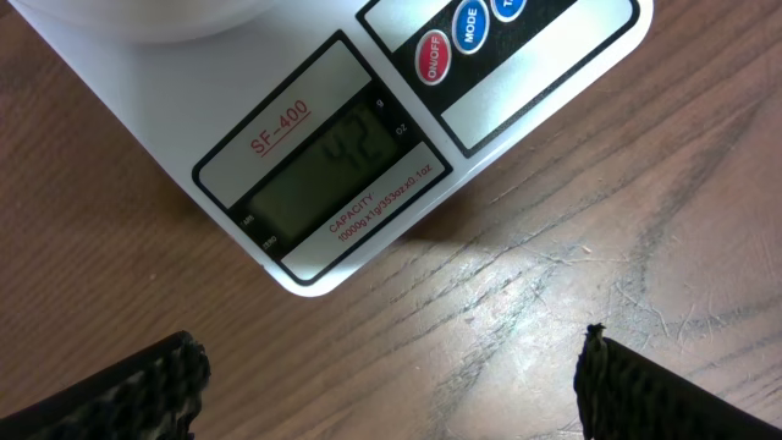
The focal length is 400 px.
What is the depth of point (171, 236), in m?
0.157
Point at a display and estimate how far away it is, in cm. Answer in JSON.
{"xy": [337, 164], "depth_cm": 13.0}
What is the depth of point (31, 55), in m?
0.145
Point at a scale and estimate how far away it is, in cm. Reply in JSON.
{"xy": [321, 116], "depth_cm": 12.5}
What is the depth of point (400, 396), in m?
0.167
